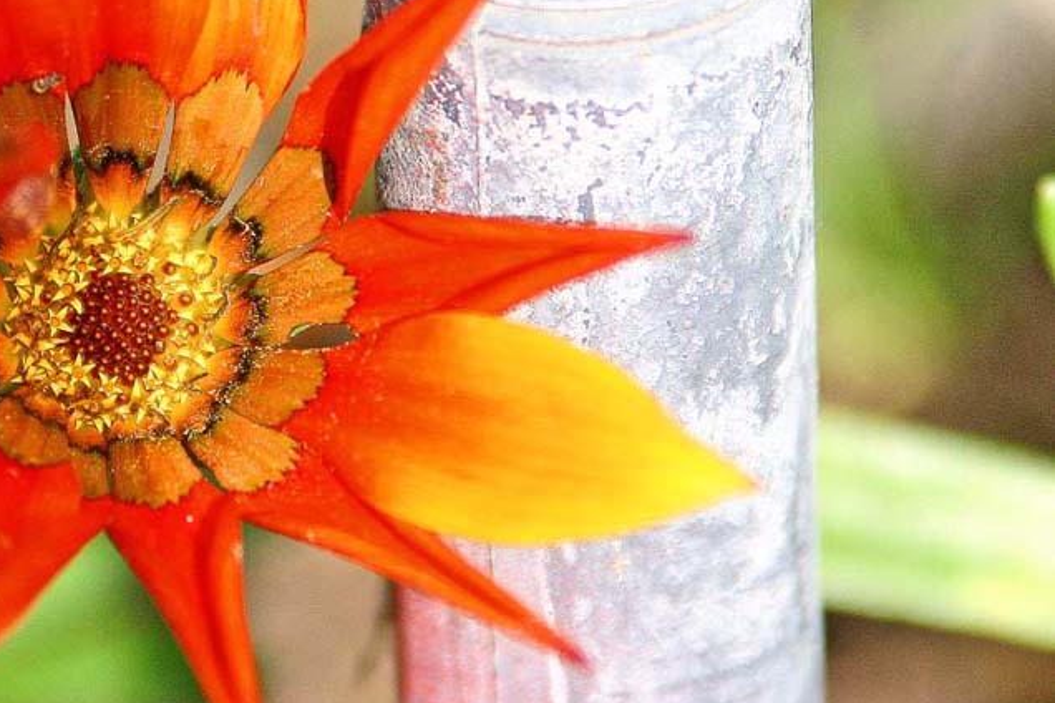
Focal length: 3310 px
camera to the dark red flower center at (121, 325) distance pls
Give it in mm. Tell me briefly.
The camera is 218 millimetres from the dark red flower center at (121, 325).
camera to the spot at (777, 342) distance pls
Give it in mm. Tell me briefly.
The camera is 201 millimetres from the spot at (777, 342).
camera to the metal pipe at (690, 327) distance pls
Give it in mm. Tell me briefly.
The camera is 195 millimetres from the metal pipe at (690, 327).
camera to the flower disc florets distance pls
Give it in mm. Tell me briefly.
The camera is 217 millimetres from the flower disc florets.
